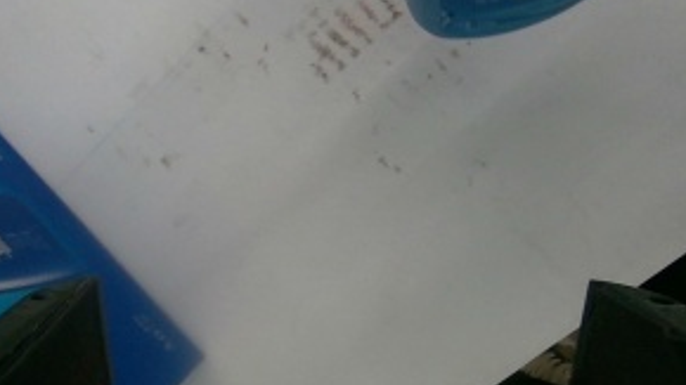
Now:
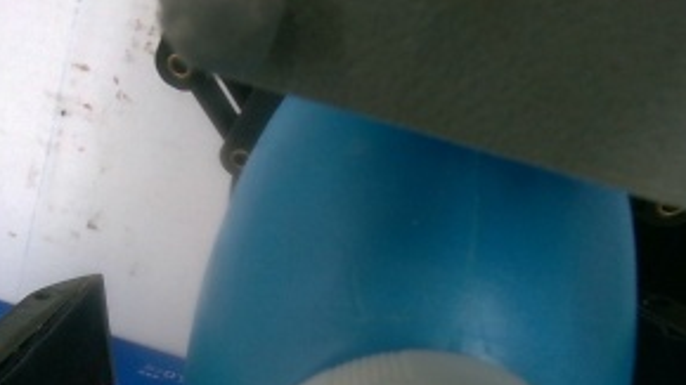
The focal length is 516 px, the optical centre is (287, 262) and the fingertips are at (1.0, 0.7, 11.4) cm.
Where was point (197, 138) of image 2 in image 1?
[308, 137]
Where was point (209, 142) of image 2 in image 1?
[318, 147]
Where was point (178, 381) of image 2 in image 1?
[165, 345]
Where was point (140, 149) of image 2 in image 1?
[250, 119]
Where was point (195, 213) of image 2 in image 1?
[265, 202]
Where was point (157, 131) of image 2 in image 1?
[275, 111]
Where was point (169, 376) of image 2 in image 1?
[157, 336]
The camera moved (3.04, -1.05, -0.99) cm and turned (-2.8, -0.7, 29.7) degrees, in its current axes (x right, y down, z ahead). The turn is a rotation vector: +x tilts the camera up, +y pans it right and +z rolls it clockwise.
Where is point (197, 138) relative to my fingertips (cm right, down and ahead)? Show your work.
Same point in image 1: (308, 137)
Lens distortion: small
With the camera's turn undone = (308, 137) rotated by (2.8, 0.7, -29.7) degrees = (242, 116)
Disparity in x = 242 - 197 = 45 px
Pixels from centre = 242 - 287 = -45 px
Depth = (focal length × move right - pixels from centre × move ahead) / disparity = (516 × 3.04 - (-45) × (-0.99)) / 45 = (1568.64 - 44.55) / 45 = 1524.09 / 45 = 33.9 cm
Right of the camera = (x - centre x) × depth / focal length = (197 - 287) × 33.9 / 516 = -5.9 cm
Down from the camera = (y - centre y) × depth / focal length = (138 - 262) × 33.9 / 516 = -8.1 cm
Offset = (right, down, depth) - fingertips = (-5.9, -8.1, 33.9) - (1.0, 0.7, 11.4) = (-6.9, -8.8, 22.5) cm
Between the fingers? no
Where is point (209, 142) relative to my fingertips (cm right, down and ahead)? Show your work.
Same point in image 1: (318, 147)
Lens distortion: small
With the camera's turn undone = (318, 147) rotated by (2.8, 0.7, -29.7) degrees = (256, 119)
Disparity in x = 256 - 209 = 47 px
Pixels from centre = 256 - 287 = -31 px
Depth = (focal length × move right - pixels from centre × move ahead) / disparity = (516 × 3.04 - (-31) × (-0.99)) / 47 = (1568.64 - 30.69) / 47 = 1537.95 / 47 = 32.7 cm
Right of the camera = (x - centre x) × depth / focal length = (209 - 287) × 32.7 / 516 = -4.9 cm
Down from the camera = (y - centre y) × depth / focal length = (142 - 262) × 32.7 / 516 = -7.6 cm
Offset = (right, down, depth) - fingertips = (-4.9, -7.6, 32.7) - (1.0, 0.7, 11.4) = (-5.9, -8.3, 21.3) cm
Between the fingers? no
